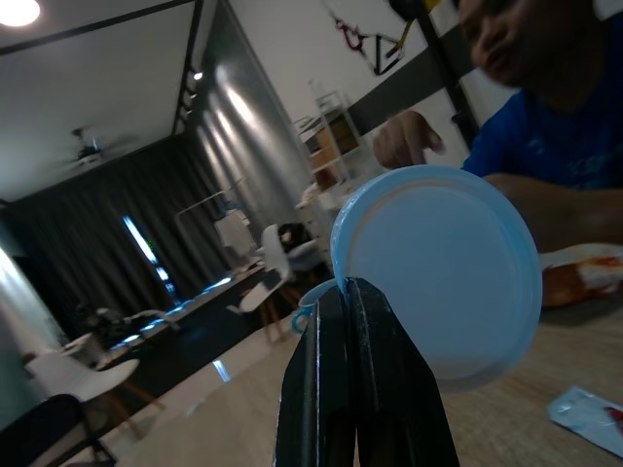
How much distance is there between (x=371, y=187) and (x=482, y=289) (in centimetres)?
5.2

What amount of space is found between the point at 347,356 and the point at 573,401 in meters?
0.286

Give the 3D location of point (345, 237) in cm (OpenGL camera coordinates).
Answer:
(1.1, -0.3, -12.5)

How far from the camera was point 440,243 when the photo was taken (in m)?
0.134

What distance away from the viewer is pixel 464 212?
0.446 ft

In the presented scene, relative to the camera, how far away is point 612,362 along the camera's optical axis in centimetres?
29.0

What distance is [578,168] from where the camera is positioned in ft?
2.029

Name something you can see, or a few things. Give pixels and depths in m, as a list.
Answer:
- lid (439,271): 0.132 m

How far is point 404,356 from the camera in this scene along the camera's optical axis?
0.074 meters

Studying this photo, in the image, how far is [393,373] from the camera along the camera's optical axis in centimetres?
6.9

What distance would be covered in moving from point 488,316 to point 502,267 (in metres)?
0.018

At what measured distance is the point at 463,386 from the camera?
12.5 centimetres

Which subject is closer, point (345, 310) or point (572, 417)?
point (345, 310)

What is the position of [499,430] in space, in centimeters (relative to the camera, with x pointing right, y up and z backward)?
(13.8, -14.5, -28.2)

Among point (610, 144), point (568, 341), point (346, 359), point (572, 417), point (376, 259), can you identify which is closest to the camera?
point (346, 359)

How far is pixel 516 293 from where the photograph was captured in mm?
132

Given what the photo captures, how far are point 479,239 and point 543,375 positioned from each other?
0.798ft

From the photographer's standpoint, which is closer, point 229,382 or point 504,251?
point 504,251
